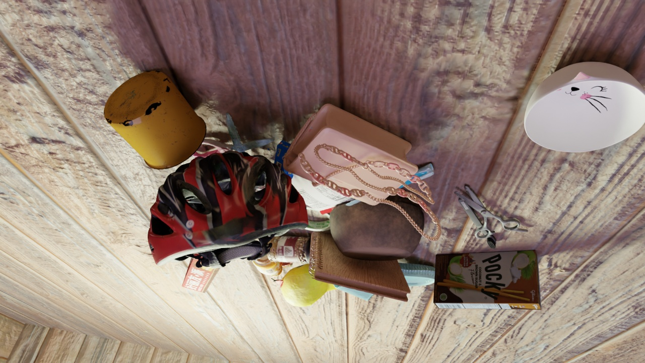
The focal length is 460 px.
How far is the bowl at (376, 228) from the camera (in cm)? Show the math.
Edges: (330, 225), (424, 225)
True size across the line of sight ≈ 16.1 cm
Size in the image = 424 - 330 = 94 px
Distance = focal length × true size / size in the image = 460 × 16.1 / 94 = 78.8 cm
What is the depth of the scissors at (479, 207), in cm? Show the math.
Edges: (464, 188), (526, 231)
True size across the line of sight ≈ 12.4 cm
Size in the image = √((526 - 464)² + (231 - 188)²) = 75 px
Distance = focal length × true size / size in the image = 460 × 12.4 / 75 = 76.1 cm
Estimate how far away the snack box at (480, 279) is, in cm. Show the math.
Edges: (434, 279), (539, 279)
True size across the line of sight ≈ 19.8 cm
Size in the image = 539 - 434 = 105 px
Distance = focal length × true size / size in the image = 460 × 19.8 / 105 = 86.7 cm
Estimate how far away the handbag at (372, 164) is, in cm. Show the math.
Edges: (286, 153), (441, 229)
True size across the line of sight ≈ 22.2 cm
Size in the image = √((441 - 286)² + (229 - 153)²) = 173 px
Distance = focal length × true size / size in the image = 460 × 22.2 / 173 = 59.0 cm
